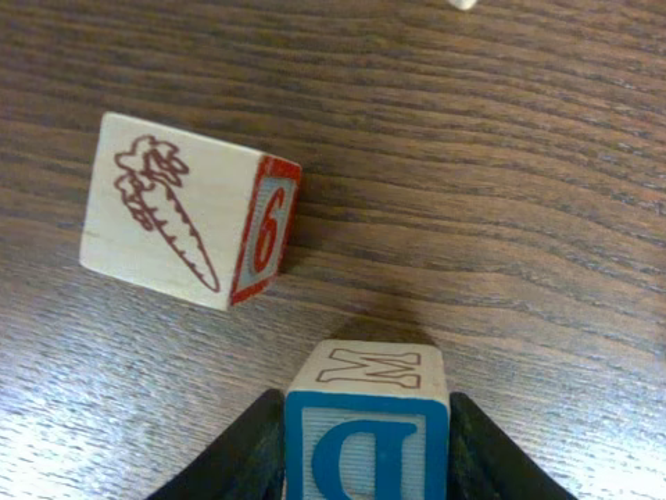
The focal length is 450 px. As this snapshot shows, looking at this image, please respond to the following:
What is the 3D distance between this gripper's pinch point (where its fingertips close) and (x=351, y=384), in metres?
0.016

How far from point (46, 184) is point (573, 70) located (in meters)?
0.133

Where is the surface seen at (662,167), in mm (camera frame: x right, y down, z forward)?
(73, -18, 94)

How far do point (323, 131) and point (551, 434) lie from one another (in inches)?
3.57

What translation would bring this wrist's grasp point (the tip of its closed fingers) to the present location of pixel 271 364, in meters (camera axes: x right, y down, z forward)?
(-0.022, -0.005, 0.021)

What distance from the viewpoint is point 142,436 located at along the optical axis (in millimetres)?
125

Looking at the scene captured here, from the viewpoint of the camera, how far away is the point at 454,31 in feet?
0.327

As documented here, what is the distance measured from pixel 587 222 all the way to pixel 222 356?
0.310 feet

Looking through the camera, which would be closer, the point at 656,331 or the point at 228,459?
the point at 228,459

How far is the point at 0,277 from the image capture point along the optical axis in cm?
12.7

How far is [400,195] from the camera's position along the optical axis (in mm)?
105

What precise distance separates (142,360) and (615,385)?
118 mm

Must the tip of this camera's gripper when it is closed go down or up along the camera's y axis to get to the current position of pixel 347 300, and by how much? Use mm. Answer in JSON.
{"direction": "up", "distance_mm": 22}

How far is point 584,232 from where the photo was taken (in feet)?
0.324

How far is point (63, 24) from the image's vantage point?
0.382 ft

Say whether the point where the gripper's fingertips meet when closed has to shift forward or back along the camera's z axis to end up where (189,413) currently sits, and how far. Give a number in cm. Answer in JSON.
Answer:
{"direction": "forward", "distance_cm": 2.7}

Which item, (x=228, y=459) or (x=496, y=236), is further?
(x=496, y=236)

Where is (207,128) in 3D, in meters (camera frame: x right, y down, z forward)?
(-0.031, -0.030, 0.112)

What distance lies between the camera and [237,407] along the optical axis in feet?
0.390

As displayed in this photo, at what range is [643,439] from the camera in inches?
3.97

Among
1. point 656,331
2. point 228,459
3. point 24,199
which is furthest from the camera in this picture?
point 24,199

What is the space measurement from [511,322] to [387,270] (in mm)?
32

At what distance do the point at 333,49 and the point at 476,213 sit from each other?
0.166 feet

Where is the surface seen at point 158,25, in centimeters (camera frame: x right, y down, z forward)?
(-4.2, -5.5, 11.2)

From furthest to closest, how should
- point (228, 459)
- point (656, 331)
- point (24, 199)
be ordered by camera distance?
point (24, 199) → point (656, 331) → point (228, 459)

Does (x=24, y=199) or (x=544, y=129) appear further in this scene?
(x=24, y=199)

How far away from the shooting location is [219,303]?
0.083 meters
